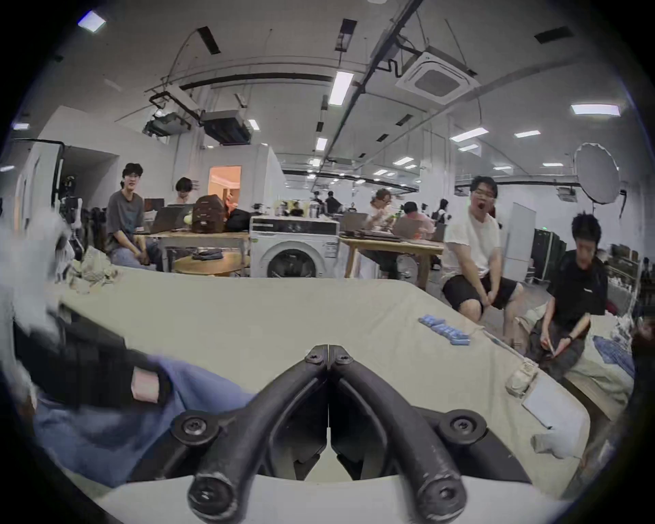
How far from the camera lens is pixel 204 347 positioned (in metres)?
0.362

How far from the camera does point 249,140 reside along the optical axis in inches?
202.47

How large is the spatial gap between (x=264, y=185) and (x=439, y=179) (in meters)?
5.705

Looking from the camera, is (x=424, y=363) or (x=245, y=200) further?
(x=245, y=200)

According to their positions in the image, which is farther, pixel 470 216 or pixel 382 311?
pixel 470 216

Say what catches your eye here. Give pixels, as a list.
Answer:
- shirt (106, 417)

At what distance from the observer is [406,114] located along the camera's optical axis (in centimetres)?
537.1

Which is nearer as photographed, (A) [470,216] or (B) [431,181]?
(A) [470,216]

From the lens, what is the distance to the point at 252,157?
5267mm

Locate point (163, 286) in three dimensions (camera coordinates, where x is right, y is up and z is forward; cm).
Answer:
(-70.5, -10.5, 63.4)

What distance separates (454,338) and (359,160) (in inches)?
343.03

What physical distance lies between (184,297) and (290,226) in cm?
79.6

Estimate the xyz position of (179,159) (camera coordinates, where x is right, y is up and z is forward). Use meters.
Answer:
(-4.450, 3.115, 4.188)

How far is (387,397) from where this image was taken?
0.062m

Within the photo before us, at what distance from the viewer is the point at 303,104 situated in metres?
5.215

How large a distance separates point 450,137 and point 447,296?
519.0 cm

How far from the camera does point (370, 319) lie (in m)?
0.584

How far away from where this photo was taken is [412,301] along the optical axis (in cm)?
75.0
